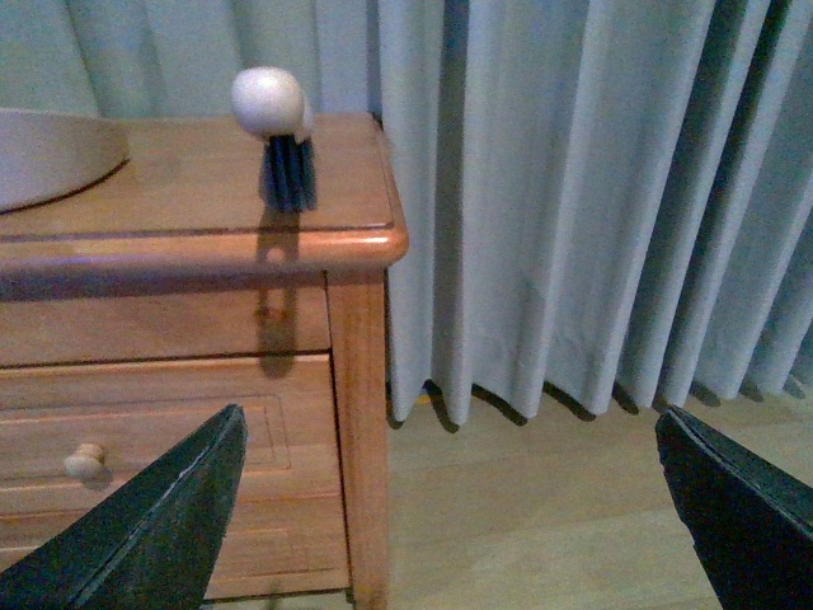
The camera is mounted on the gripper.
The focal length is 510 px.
Q1. teleop check: sideways distance from claw to the round knob at (85,460), in centimetres? A rough figure will do. Format: JSON Count left as positive.
A1. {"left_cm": 26}

Q2. How far in front of the tool tip does the round knob at (85,460) sit along the approach axis, ignoring sideways offset, in centimetres? A rough figure will do. Format: JSON
A2. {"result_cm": 20}

